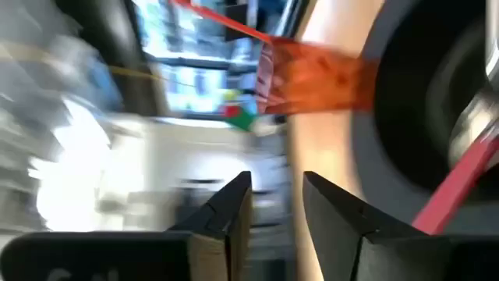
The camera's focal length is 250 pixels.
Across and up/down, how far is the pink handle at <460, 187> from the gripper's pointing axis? To center the pink handle at <460, 187> on the tool axis, the gripper moves 12.1 cm right and 2.5 cm down.
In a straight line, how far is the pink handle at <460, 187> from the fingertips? The pink handle at <460, 187> sits 13.0 cm from the gripper's fingertips.
